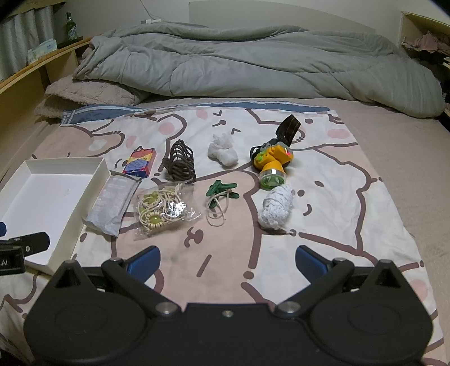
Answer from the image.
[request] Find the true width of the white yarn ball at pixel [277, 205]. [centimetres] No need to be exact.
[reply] 5 centimetres
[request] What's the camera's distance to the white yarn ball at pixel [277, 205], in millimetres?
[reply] 303 millimetres
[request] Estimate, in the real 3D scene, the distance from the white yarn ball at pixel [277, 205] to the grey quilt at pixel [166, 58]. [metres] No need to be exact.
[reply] 0.71 metres
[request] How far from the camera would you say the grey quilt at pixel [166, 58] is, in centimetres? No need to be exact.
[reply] 66 centimetres
